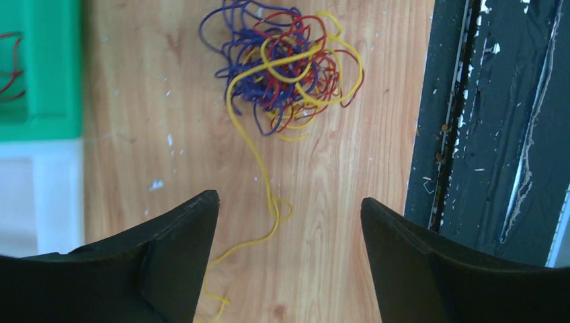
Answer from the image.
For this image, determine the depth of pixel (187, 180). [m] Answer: 0.252m
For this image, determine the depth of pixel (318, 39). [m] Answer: 0.226m
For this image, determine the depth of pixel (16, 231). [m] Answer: 0.252m
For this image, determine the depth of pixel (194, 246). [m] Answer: 0.116m
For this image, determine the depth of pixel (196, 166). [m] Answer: 0.249m
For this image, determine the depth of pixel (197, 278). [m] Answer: 0.122m
